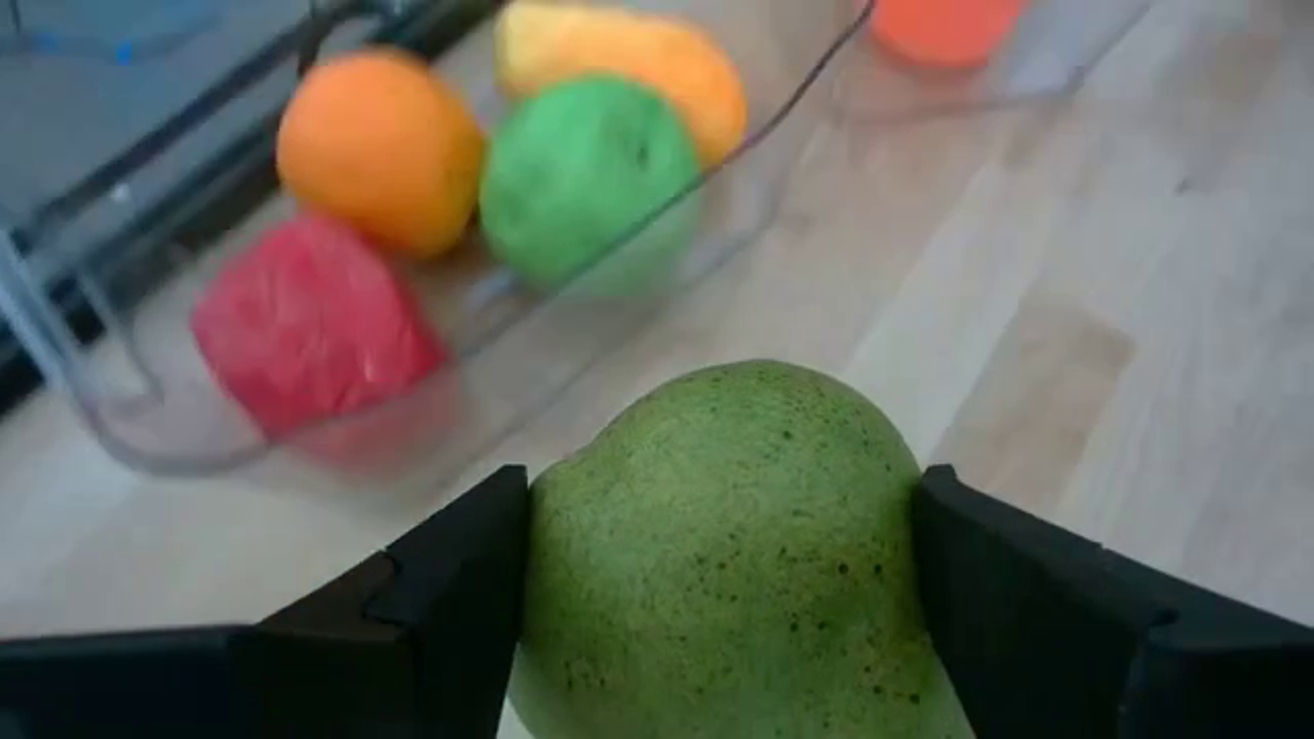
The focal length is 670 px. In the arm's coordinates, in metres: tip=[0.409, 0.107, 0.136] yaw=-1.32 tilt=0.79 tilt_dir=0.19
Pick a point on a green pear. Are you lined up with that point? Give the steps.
Green pear: pixel (723, 612)
Where the gripper would land if it went straight down: (723, 491)
Gap right in the picture ~ -0.003 m
Gap up in the picture ~ -0.021 m
Picture right, in the arm's axes = (cos(yaw), sin(yaw)) = (cos(-1.32), sin(-1.32)) = (0.248, -0.969)
Picture up, in the arm's axes = (-sin(yaw), cos(yaw)) = (0.969, 0.248)
Move = gap right * picture right + gap up * picture up = -0.003 * (0.248, -0.969) + (-0.021) * (0.969, 0.248) = (-0.021, -0.002) m
New position = tip + move = (0.409, 0.107) + (-0.021, -0.002) = (0.388, 0.105) m
Length of the move = sqrt((-0.021)**2 + (-0.002)**2) = 0.021 m
Lined up (within 0.02 m)? 0.021 >= 0.02, so no
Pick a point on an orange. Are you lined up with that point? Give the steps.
Orange: pixel (380, 136)
Where the gripper would land if it went straight down: (723, 491)
Gap right in the picture ~ -0.107 m
Gap up in the picture ~ 0.149 m
Picture right, in the arm's axes = (cos(yaw), sin(yaw)) = (cos(-1.32), sin(-1.32)) = (0.248, -0.969)
Picture up, in the arm's axes = (-sin(yaw), cos(yaw)) = (0.969, 0.248)
Move = gap right * picture right + gap up * picture up = -0.107 * (0.248, -0.969) + 0.149 * (0.969, 0.248) = (0.118, 0.141) m
New position = tip + move = (0.409, 0.107) + (0.118, 0.141) = (0.527, 0.248) m
Length of the move = sqrt(0.118**2 + 0.141**2) = 0.184 m
Lined up (within 0.02 m)? 0.184 >= 0.02, so no
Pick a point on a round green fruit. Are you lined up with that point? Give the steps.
Round green fruit: pixel (590, 152)
Where the gripper would land if it went straight down: (723, 491)
Gap right in the picture ~ -0.030 m
Gap up in the picture ~ 0.128 m
Picture right, in the arm's axes = (cos(yaw), sin(yaw)) = (cos(-1.32), sin(-1.32)) = (0.248, -0.969)
Picture up, in the arm's axes = (-sin(yaw), cos(yaw)) = (0.969, 0.248)
Move = gap right * picture right + gap up * picture up = -0.030 * (0.248, -0.969) + 0.128 * (0.969, 0.248) = (0.117, 0.061) m
New position = tip + move = (0.409, 0.107) + (0.117, 0.061) = (0.526, 0.168) m
Length of the move = sqrt(0.117**2 + 0.061**2) = 0.132 m
Lined up (within 0.02 m)? 0.132 >= 0.02, so no
